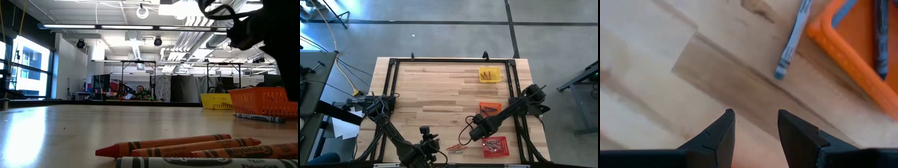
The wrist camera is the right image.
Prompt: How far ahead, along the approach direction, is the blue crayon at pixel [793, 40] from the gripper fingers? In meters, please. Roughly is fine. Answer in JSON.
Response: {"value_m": 0.03}

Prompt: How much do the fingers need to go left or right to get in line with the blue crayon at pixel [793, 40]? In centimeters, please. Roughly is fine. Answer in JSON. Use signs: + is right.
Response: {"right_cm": 3}

